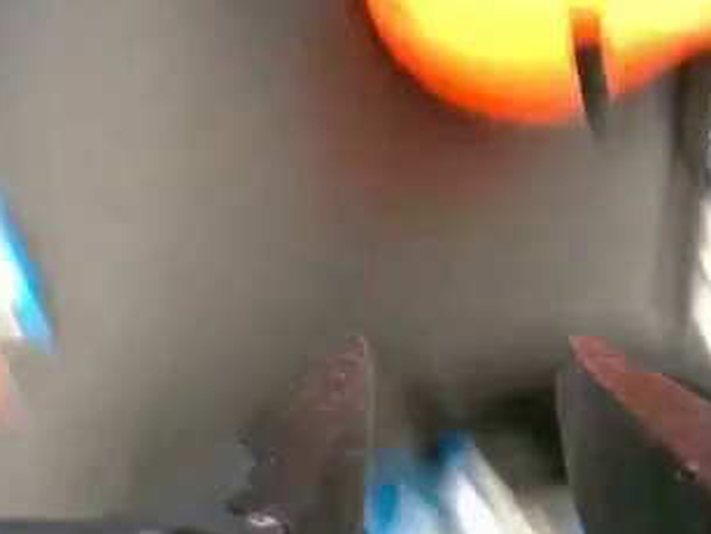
What is the true 3D distance from the spot at pixel [259, 481] to the spot at pixel [574, 162]? Tell me briefly. I'd say 34.6 cm.
Which one's further back, the spot at pixel [47, 101] or the spot at pixel [259, 481]? Tell me briefly. The spot at pixel [47, 101] is further.
Work out how far the spot at pixel [47, 101] is from the spot at pixel [3, 348]. Tell me briefly. That's roughly 10.4 cm.
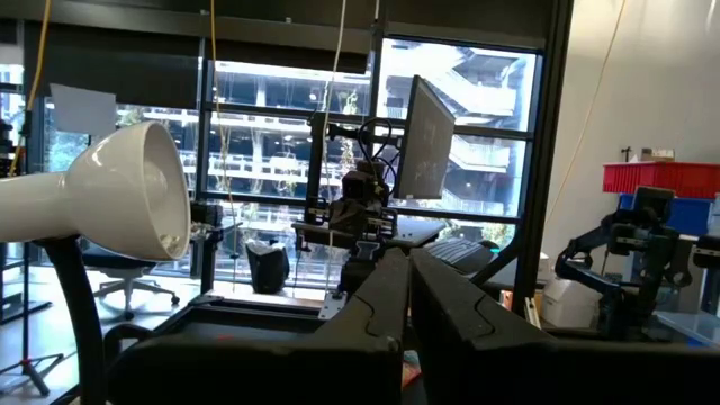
What is the true 3D distance from the spot at pixel [95, 335] to the spot at pixel [467, 68]? Tell me briefly. I'd say 361.4 cm.
Which one's further back, the spot at pixel [599, 194] or the spot at pixel [516, 309]? Tell me briefly. The spot at pixel [599, 194] is further.
Work out how far the spot at pixel [512, 221] is from the spot at pixel [136, 37]. Tell me briefly. That's roughly 383.6 cm.
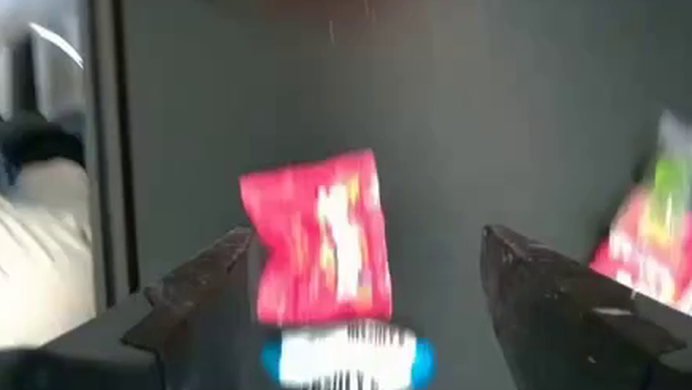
What is the true 3D distance from the spot at pixel [553, 208] to the spot at pixel [263, 195]? Tell me briefly. I'd say 15.2 cm.
Which one's further back, the spot at pixel [439, 135] or the spot at pixel [125, 333]? Tell me briefly. The spot at pixel [439, 135] is further.
Work out how far the spot at pixel [258, 119] is from the spot at pixel [439, 135]. Tell me briefly. That's roughly 9.7 cm.
